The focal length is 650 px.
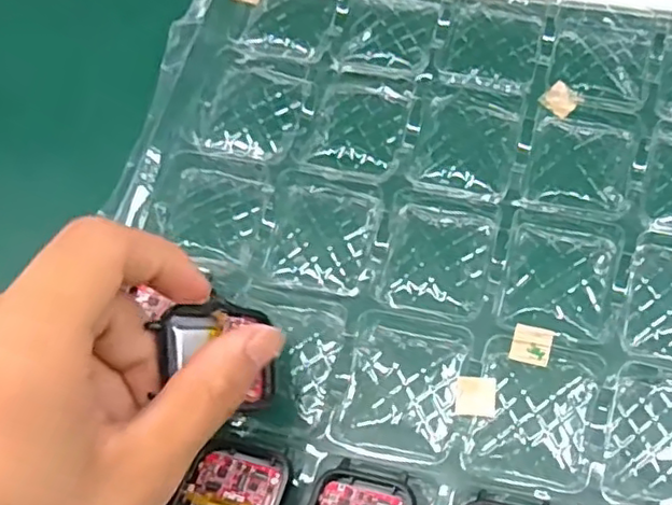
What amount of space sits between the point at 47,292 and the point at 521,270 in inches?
6.43

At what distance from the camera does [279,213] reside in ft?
0.952

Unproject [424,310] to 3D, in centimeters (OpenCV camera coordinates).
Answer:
(3.6, 2.3, 25.4)

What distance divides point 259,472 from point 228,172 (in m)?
0.136

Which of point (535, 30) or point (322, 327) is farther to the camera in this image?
point (535, 30)

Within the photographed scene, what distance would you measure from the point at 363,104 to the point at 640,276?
0.144 meters

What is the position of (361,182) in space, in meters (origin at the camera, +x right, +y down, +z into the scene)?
(0.013, -0.029, 0.287)

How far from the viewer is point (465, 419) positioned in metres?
0.231

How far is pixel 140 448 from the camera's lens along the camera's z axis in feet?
0.621

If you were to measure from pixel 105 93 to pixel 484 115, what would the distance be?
0.183 m

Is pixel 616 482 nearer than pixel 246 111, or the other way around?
pixel 616 482

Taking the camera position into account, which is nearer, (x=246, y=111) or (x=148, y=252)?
(x=148, y=252)

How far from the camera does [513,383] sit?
232mm

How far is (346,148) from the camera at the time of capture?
0.971 ft

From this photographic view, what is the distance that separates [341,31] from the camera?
32.7 centimetres

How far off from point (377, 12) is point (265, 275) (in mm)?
143

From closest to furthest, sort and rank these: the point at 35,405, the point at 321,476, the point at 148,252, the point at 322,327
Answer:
the point at 35,405, the point at 148,252, the point at 321,476, the point at 322,327

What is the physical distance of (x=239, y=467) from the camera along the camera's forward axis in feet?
0.779

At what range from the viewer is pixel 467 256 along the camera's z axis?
260 mm

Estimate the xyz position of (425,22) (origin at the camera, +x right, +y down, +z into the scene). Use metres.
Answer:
(0.045, -0.108, 0.320)

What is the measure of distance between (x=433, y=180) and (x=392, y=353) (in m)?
0.080

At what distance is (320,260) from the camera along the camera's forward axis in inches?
10.77

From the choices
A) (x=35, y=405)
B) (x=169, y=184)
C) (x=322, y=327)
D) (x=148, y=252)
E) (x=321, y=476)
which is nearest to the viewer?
(x=35, y=405)
